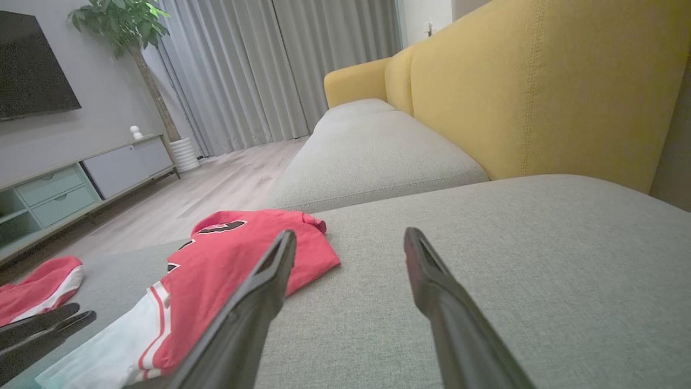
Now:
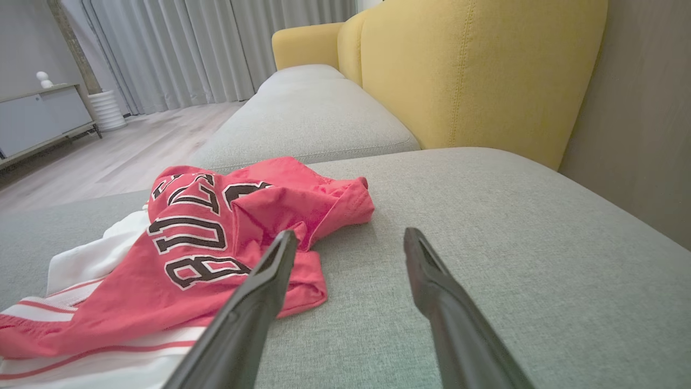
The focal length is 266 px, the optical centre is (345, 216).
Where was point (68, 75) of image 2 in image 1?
[154, 126]
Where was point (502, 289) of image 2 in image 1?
[626, 341]
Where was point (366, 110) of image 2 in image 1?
[425, 141]
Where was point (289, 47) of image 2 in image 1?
[340, 86]
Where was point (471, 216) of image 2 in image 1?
[572, 256]
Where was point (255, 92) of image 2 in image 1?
[309, 129]
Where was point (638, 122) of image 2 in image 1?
out of view
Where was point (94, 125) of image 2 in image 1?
[174, 168]
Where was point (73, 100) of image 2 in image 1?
[158, 147]
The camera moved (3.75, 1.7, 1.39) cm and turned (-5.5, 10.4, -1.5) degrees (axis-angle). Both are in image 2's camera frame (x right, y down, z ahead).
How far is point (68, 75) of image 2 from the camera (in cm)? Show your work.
Same point in image 1: (154, 126)
Lens distortion: too large to triangulate
Depth by eye ≈ 237.3 cm
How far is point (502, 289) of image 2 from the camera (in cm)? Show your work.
Same point in image 1: (626, 341)
Lens distortion: too large to triangulate
Depth by eye ≈ 19.0 cm
